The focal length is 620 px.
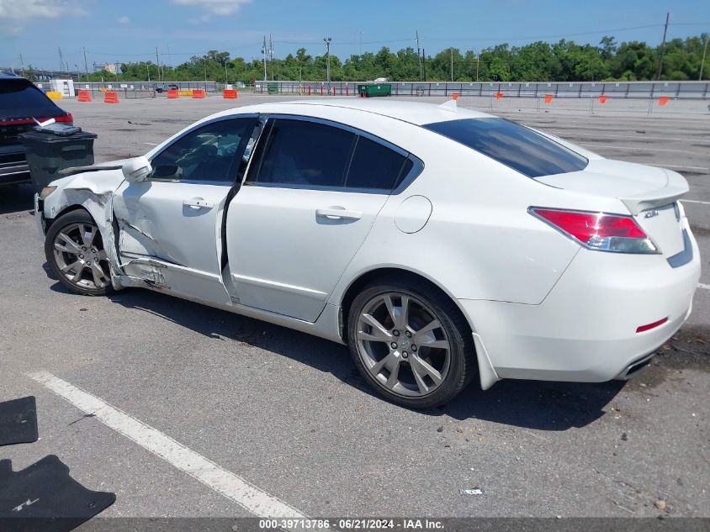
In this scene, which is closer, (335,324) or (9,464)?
(9,464)

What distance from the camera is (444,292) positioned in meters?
3.33

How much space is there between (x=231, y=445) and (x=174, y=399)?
66 cm

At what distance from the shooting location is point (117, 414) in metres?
3.63

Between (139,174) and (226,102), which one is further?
(226,102)

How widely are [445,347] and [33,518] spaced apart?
2.15m

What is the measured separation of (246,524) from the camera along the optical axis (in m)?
2.76

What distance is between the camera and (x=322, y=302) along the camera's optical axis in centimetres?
386

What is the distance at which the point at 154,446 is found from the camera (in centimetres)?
333

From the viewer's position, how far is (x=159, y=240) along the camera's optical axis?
4638 mm

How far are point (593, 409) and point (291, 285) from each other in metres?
1.96

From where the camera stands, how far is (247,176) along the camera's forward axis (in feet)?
13.8

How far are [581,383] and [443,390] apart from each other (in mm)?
1107

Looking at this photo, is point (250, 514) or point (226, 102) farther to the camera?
point (226, 102)

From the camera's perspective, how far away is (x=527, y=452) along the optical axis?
3261mm

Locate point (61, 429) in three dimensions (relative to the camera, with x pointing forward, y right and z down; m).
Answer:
(3.49, -1.64, 0.92)

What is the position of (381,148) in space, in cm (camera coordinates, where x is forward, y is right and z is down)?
(367, 16, -69)

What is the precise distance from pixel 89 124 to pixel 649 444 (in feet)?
75.4

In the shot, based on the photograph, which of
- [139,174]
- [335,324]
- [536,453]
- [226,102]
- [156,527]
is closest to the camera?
[156,527]

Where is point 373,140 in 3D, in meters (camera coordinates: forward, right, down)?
(3.70, 0.11, -0.75)

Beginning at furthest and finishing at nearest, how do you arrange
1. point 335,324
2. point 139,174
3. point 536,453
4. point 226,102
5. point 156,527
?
1. point 226,102
2. point 139,174
3. point 335,324
4. point 536,453
5. point 156,527

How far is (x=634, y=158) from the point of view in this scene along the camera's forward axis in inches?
529

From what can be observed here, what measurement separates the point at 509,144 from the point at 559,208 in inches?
32.3
